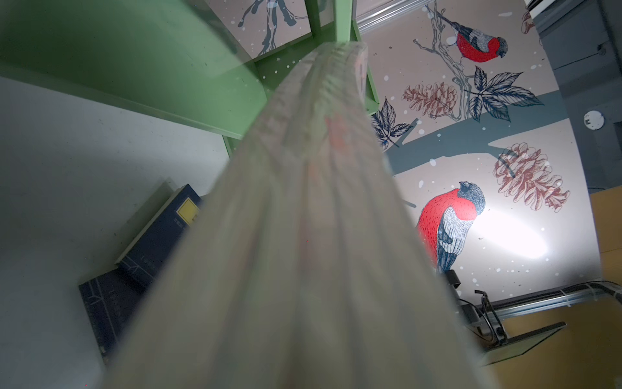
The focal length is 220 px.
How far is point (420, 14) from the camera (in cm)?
73.7
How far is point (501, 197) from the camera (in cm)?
70.7
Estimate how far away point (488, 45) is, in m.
0.695
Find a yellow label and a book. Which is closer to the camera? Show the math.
Yellow label: at (189, 209), depth: about 30.8 cm
Book: at (141, 261), depth: about 22.9 cm
Depths: 22.9 < 30.8
Closer to the camera: book
